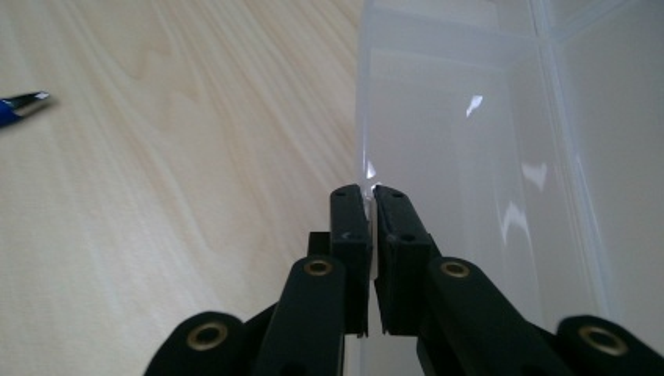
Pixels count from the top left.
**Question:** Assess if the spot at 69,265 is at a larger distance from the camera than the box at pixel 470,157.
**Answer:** yes

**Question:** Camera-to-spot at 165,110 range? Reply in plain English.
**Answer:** The z-distance from the camera to the spot at 165,110 is 0.185 m.

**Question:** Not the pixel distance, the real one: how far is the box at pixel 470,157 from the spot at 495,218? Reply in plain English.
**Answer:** Between the box at pixel 470,157 and the spot at 495,218, the distance is 0.024 m.

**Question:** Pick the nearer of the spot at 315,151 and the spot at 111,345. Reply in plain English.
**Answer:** The spot at 315,151 and the spot at 111,345 differ in depth, and the closer of them is the spot at 111,345.

